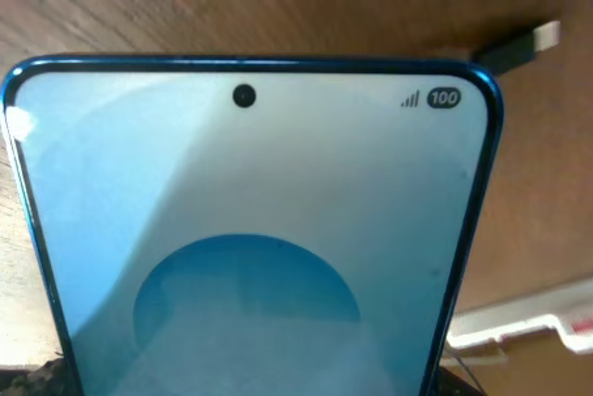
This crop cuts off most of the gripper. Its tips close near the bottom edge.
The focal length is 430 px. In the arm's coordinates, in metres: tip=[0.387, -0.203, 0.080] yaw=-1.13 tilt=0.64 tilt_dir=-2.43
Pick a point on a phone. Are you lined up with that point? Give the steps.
Phone: pixel (252, 188)
Going straight down, the gripper lands at: (253, 386)
Error right in the picture ≈ 0.004 m
Error up in the picture ≈ 0.042 m
Picture right, in the arm's axes = (cos(yaw), sin(yaw)) = (cos(-1.13), sin(-1.13)) = (0.427, -0.904)
Picture up, in the arm's axes = (-sin(yaw), cos(yaw)) = (0.904, 0.427)
Move = error right × picture right + error up × picture up = 0.004 × (0.427, -0.904) + 0.042 × (0.904, 0.427) = (0.040, 0.014) m
New position = tip + move = (0.387, -0.203) + (0.040, 0.014) = (0.427, -0.189) m
Distance to move = √(0.040² + 0.014²) = 0.042 m
Lined up (within 0.02 m)? 0.042 ≥ 0.02, so no
